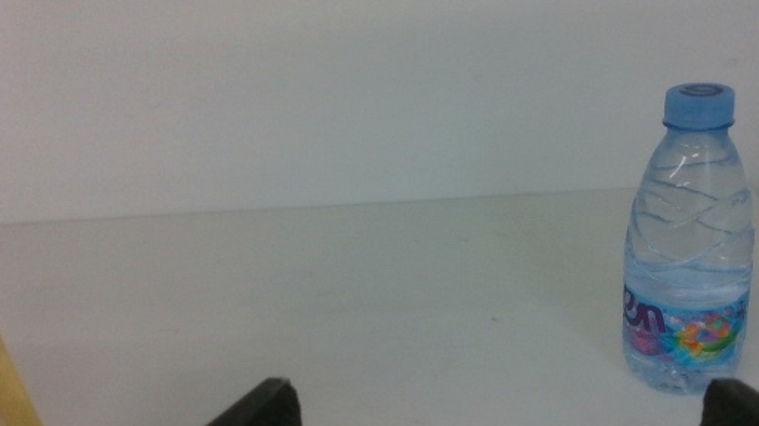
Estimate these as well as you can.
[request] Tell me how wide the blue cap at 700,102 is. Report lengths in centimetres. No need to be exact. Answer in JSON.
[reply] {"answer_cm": 3}
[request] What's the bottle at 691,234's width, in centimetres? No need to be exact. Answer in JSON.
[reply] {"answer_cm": 6}
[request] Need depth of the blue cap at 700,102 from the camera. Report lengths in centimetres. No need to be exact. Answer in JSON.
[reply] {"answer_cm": 31}
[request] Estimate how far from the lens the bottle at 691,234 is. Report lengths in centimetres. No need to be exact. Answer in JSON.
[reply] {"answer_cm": 34}
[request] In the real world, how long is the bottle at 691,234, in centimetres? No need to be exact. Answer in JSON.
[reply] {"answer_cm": 17}
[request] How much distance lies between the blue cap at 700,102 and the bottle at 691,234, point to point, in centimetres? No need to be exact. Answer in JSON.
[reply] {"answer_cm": 7}
